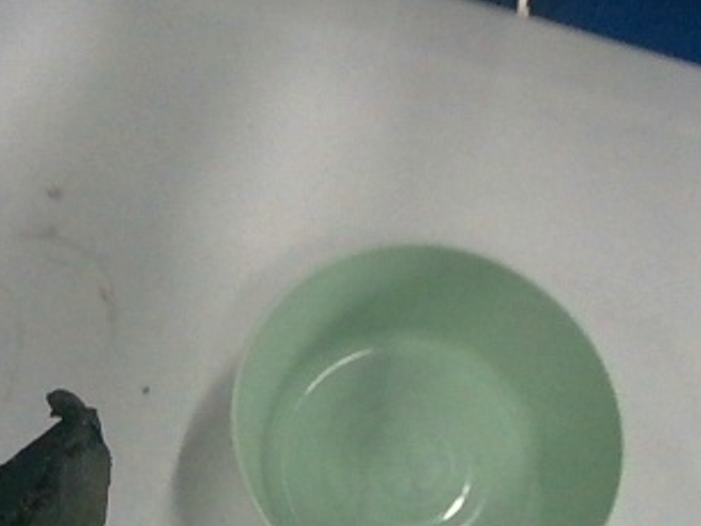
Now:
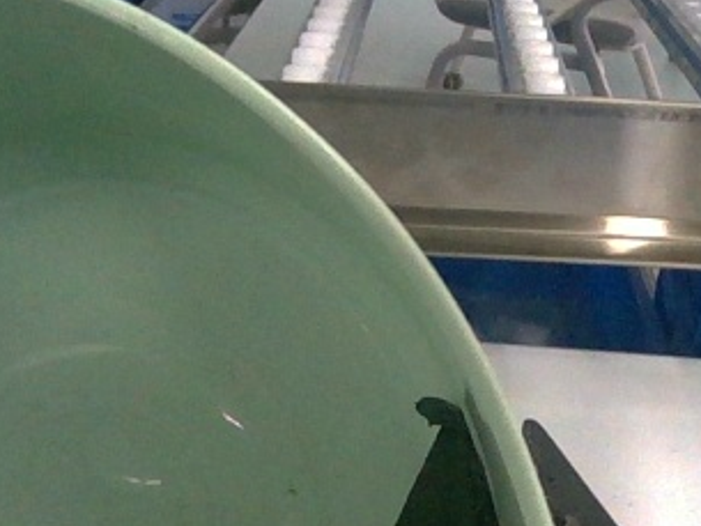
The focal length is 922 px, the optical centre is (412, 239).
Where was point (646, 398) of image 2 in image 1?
[347, 6]
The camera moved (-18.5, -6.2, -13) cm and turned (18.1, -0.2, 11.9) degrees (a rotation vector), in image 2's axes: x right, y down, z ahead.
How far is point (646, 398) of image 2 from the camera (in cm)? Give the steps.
In image 1: (347, 6)
Lens distortion: small
With the camera's turn undone = (347, 6) rotated by (-18.1, 0.2, -11.9) degrees = (336, 318)
Disparity in x = 336 - 646 = -310 px
Pixels from centre = 336 - 412 = -76 px
Depth = (focal length * move right - pixels from centre * move ahead) / disparity = (922 * (-18.5) - (-76) * (-13)) / (-310) = (-17057 - 988) / (-310) = -18045 / (-310) = 58.2 cm
